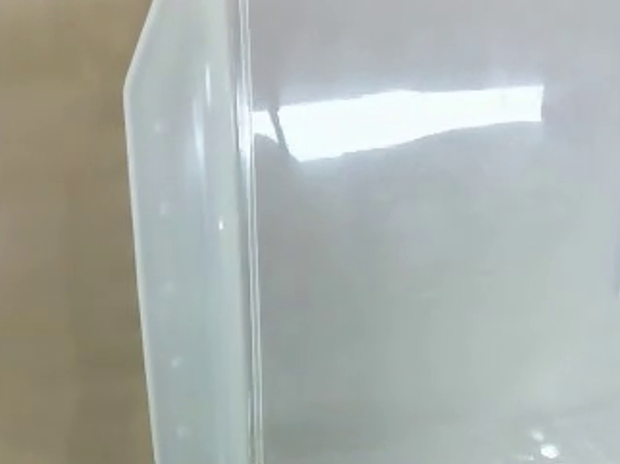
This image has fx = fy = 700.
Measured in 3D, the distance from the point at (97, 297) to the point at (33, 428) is 4.0 cm.
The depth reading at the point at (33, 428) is 16.2 cm.
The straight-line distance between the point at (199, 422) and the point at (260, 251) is 7.4 cm.
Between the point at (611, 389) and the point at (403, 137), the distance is 9.9 cm.
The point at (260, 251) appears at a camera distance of 16.3 cm.
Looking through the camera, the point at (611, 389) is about 19.2 cm away.
